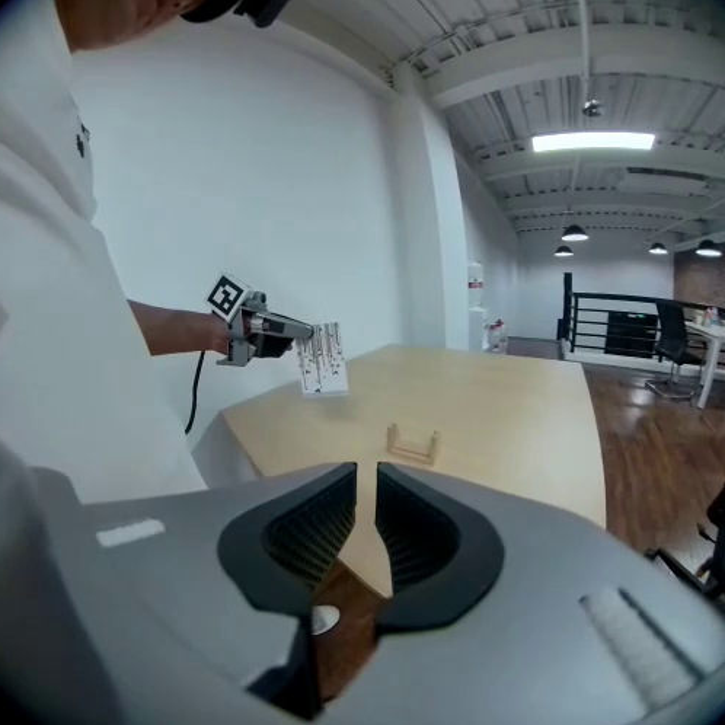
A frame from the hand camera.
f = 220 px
**Figure out the length of the card at pixel (x=323, y=371). Give it in inches.**
5.0 inches

**Tell me if the card at pixel (x=323, y=371) is wider than 4.8 inches. True or false?**
False

**How far does the camera sit from the card at pixel (x=323, y=371) (inches)?**
15.5 inches

